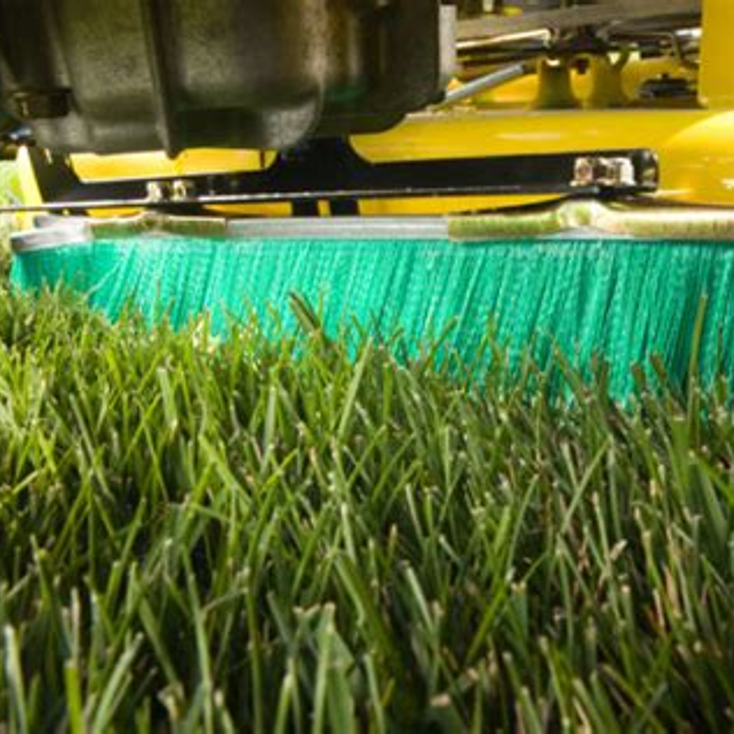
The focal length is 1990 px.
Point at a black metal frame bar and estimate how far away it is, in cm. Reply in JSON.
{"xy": [335, 182], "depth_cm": 119.7}
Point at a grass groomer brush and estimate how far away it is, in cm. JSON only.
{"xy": [551, 286], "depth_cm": 108.1}
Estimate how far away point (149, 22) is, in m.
0.949
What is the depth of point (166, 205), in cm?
125.0
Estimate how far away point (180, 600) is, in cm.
73.4
